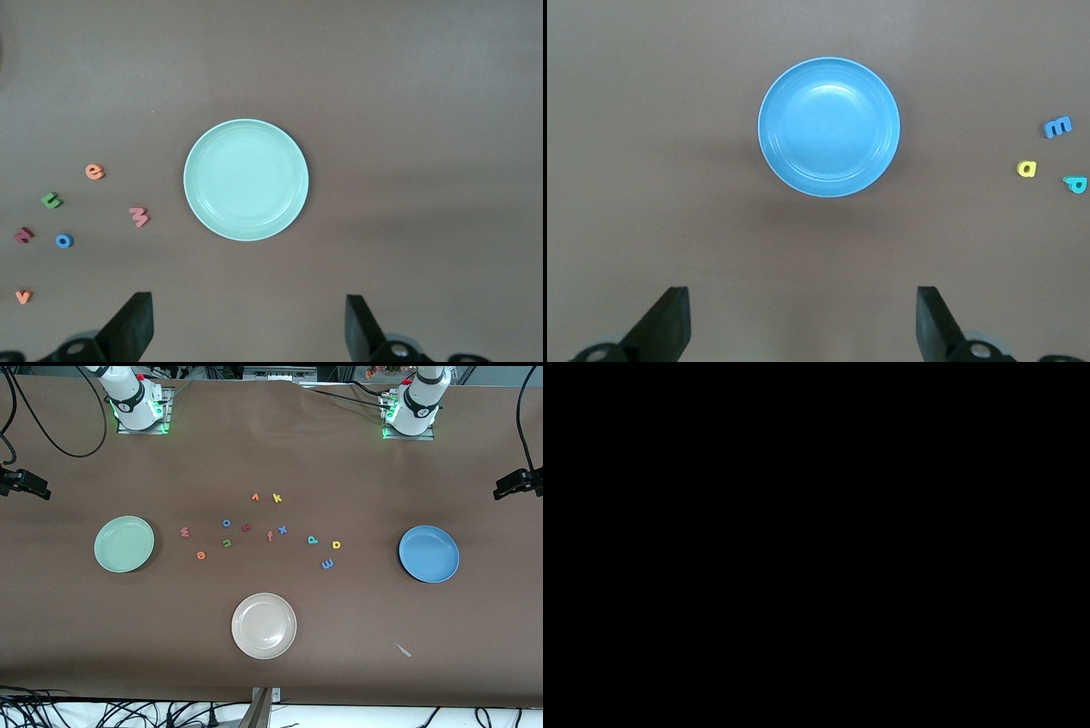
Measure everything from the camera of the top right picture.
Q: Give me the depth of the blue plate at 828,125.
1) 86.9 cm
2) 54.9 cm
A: 2
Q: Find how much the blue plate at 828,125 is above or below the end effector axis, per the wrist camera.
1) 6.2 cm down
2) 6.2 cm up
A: 2
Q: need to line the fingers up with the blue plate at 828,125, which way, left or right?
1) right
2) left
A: 1
